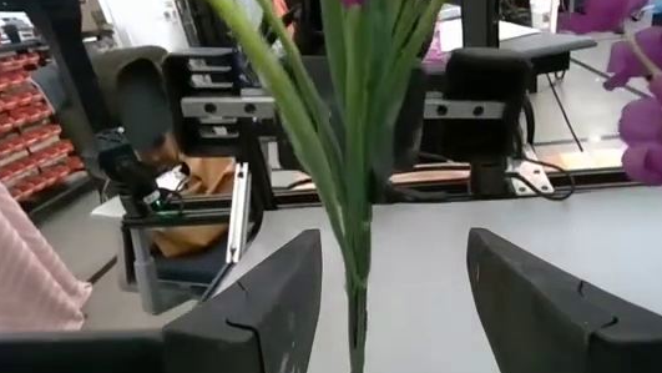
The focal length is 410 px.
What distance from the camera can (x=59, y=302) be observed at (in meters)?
1.876

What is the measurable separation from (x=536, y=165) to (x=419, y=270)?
0.299 m

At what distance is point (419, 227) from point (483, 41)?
262 millimetres

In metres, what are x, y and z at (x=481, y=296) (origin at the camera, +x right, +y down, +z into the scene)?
(0.035, 0.026, 0.093)

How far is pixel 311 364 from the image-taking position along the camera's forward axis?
1.314 ft

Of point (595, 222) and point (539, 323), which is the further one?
point (595, 222)

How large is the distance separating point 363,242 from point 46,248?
86.99 inches

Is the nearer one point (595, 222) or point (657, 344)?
point (657, 344)

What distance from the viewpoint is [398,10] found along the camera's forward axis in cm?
11.9

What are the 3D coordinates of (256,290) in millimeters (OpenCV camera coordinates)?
(-13, 18, 71)

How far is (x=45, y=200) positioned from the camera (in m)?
3.013

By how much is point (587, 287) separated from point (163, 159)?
1386 millimetres

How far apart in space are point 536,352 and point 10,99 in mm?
3770

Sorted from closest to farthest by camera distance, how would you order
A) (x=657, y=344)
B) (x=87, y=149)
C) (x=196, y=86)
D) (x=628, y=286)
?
(x=657, y=344) < (x=196, y=86) < (x=628, y=286) < (x=87, y=149)

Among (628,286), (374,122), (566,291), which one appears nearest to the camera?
(566,291)

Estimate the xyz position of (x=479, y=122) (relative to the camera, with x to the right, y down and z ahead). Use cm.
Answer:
(8.2, -3.5, 21.7)

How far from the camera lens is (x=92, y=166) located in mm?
692

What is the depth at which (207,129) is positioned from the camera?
22.2 centimetres

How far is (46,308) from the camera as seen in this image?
73.14 inches

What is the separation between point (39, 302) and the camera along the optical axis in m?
1.834

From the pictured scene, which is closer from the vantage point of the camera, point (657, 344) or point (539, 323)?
point (657, 344)

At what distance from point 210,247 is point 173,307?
0.205 metres

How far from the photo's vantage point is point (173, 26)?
380.3 cm
